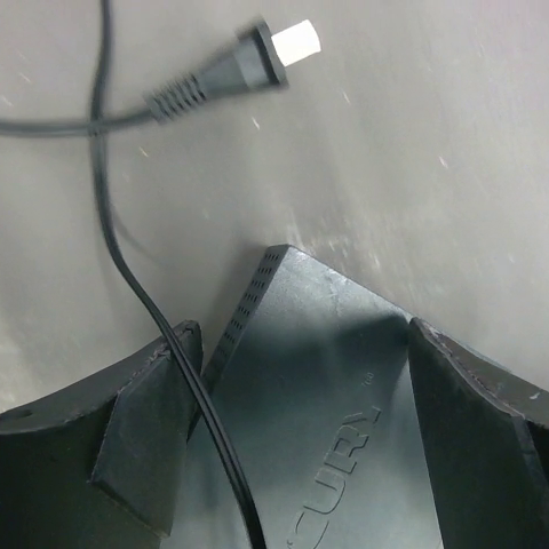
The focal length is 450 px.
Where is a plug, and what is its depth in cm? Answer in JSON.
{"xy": [252, 65], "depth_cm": 13.0}
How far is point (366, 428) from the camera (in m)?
0.151
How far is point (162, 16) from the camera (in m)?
0.144
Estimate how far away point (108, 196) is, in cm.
14.2
